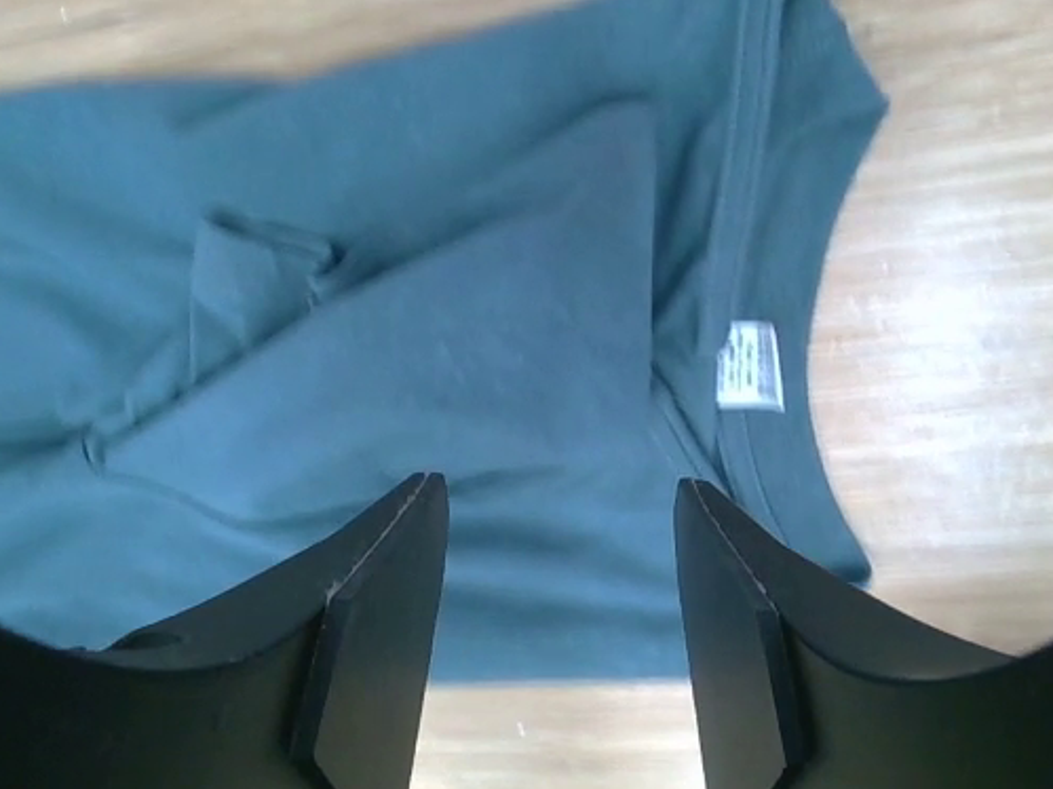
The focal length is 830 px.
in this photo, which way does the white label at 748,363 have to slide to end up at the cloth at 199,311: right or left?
Left
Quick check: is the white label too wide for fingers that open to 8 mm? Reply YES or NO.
YES
